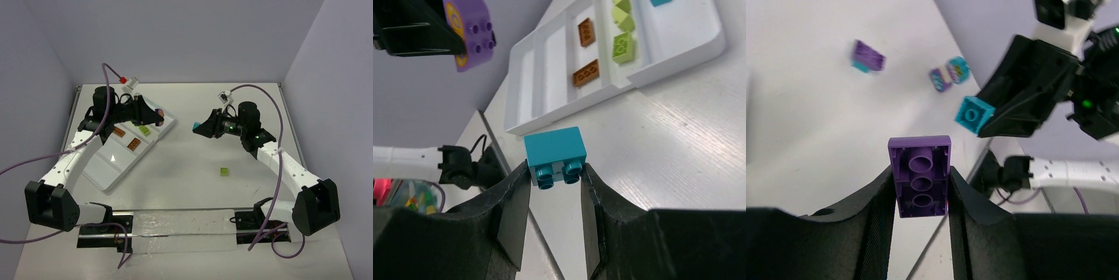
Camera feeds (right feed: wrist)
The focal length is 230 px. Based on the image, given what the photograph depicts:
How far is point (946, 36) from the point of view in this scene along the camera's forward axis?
2.286ft

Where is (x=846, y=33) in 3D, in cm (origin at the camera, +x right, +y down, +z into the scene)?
(-16.7, -21.2, 44.3)

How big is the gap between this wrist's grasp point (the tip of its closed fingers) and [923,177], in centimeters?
2.3

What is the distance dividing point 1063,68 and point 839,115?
0.343 metres

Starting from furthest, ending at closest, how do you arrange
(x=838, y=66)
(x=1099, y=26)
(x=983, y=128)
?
(x=1099, y=26)
(x=838, y=66)
(x=983, y=128)

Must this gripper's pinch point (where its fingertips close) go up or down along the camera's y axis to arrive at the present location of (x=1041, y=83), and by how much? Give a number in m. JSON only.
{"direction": "up", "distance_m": 0.079}

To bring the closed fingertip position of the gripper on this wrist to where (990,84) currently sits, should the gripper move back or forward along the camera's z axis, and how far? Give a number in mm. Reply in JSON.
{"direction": "forward", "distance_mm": 125}

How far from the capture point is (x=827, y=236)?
0.161ft

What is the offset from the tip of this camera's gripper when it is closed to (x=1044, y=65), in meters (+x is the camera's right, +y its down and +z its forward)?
(0.124, -0.097, 0.088)

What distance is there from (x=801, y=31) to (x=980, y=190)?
0.547 meters

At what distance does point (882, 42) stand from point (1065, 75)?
0.399 meters

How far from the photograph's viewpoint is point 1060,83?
0.788 feet

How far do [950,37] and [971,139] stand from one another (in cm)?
32.5

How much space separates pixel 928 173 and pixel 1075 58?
0.209 metres

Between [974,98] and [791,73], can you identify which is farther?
[791,73]

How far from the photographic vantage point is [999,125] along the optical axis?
0.837 feet

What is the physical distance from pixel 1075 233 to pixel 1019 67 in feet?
0.893

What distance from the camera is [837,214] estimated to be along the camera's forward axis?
0.070 m

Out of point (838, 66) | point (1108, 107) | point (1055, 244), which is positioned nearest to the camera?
point (1055, 244)

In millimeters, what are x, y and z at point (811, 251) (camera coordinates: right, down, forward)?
(-25, 23, 47)

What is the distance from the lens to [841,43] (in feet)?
1.415

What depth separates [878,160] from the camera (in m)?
0.439

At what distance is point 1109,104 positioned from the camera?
29.9 centimetres

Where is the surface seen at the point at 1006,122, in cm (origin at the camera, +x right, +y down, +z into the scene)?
(8.4, -2.2, 25.7)

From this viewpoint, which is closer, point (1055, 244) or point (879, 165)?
point (1055, 244)

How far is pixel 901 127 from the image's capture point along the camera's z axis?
0.497 metres

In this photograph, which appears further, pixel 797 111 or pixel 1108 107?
pixel 797 111
